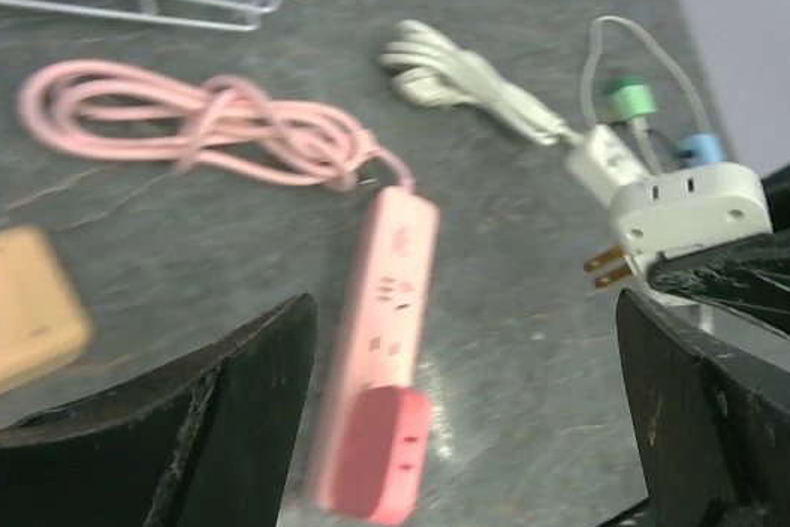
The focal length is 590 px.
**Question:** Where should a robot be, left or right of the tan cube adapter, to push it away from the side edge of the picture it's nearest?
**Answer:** Left.

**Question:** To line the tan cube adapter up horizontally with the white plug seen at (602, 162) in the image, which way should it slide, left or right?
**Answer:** Right.

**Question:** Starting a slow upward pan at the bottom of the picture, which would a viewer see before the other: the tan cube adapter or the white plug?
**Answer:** The tan cube adapter.

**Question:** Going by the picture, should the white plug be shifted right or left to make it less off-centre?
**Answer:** Left.

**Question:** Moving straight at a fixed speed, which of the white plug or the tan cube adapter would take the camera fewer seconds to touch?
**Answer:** The tan cube adapter.

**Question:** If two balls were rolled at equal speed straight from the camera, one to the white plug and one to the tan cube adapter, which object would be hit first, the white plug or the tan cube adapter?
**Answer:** The tan cube adapter.

